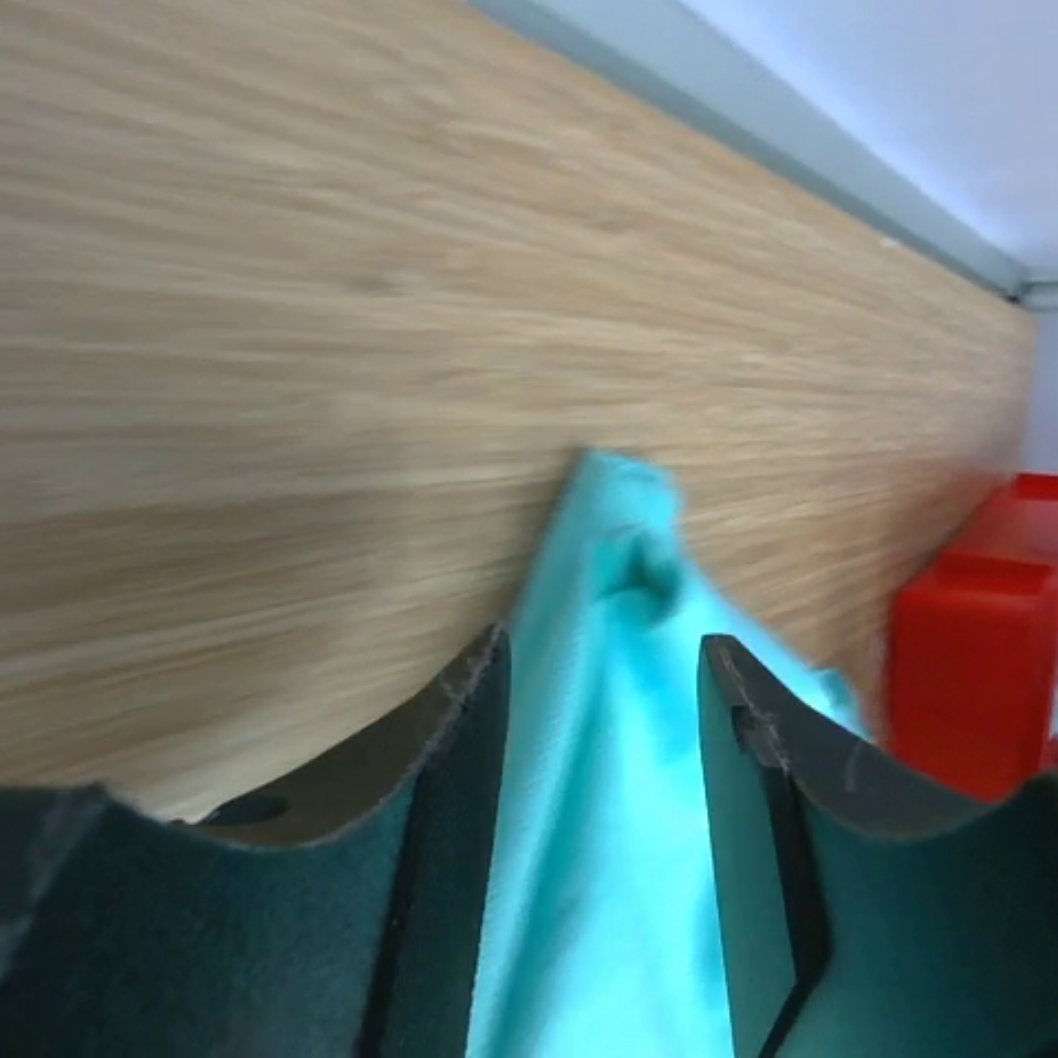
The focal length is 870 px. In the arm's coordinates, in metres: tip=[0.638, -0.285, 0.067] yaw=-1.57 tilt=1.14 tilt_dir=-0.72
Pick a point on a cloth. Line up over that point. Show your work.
Cloth: pixel (598, 948)
Going straight down, the gripper lands at: (459, 614)
Offset right in the picture: about 0.029 m
Offset up in the picture: about -0.081 m
Picture right, in the arm's axes = (cos(yaw), sin(yaw)) = (cos(-1.57), sin(-1.57)) = (0.001, -1.000)
Picture up, in the arm's axes = (-sin(yaw), cos(yaw)) = (1.000, 0.001)
Move = offset right * picture right + offset up * picture up = 0.029 * (0.001, -1.000) + (-0.081) * (1.000, 0.001) = (-0.081, -0.029) m
Target = tip + move = (0.638, -0.285) + (-0.081, -0.029) = (0.557, -0.314) m
Distance to move = sqrt((-0.081)^2 + (-0.029)^2) = 0.086 m
Lined up before the move (within 0.02 m)? 0.086 >= 0.02, so no
